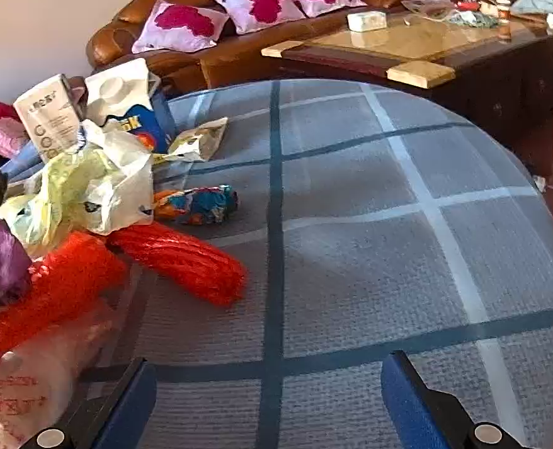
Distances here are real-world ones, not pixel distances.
Distance (the spot at (92, 248), the spot at (413, 405)) = 17.4 cm
the spot at (92, 248) depth = 19.3 cm
estimated 3D distance, the spot at (11, 154) to the spot at (30, 372) = 147.5 cm
extra camera distance the spot at (11, 154) compared to the spot at (31, 98) = 95.0 cm
the spot at (293, 73) z-depth = 139.6 cm
nearer to lens (the spot at (199, 392) / the spot at (413, 405)) = The spot at (413, 405)
